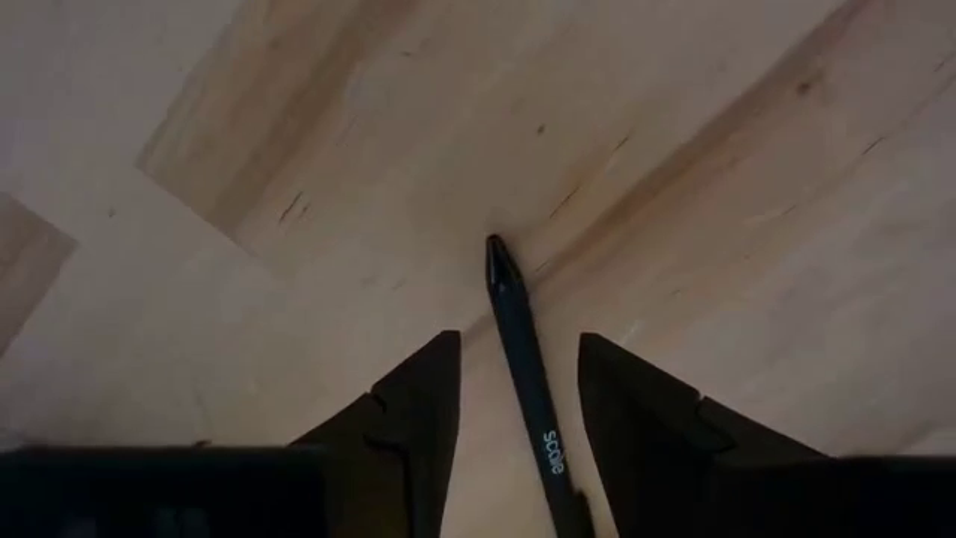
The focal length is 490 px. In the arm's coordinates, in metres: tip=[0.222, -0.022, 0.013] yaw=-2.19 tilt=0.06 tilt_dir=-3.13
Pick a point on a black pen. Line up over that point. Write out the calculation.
Black pen: pixel (526, 380)
Spot straight below the gripper: (515, 310)
Error right in the picture ~ 0.003 m
Error up in the picture ~ -0.023 m
Picture right, in the arm's axes = (cos(yaw), sin(yaw)) = (cos(-2.19), sin(-2.19)) = (-0.580, -0.814)
Picture up, in the arm's axes = (-sin(yaw), cos(yaw)) = (0.814, -0.580)
Move = error right * picture right + error up * picture up = 0.003 * (-0.580, -0.814) + (-0.023) * (0.814, -0.580) = (-0.020, 0.011) m
Target = tip + move = (0.222, -0.022) + (-0.020, 0.011) = (0.202, -0.011) m
Distance to move = sqrt((-0.020)**2 + 0.011**2) = 0.023 m
Lined up before moving (within 0.02 m)? 0.023 >= 0.02, so no
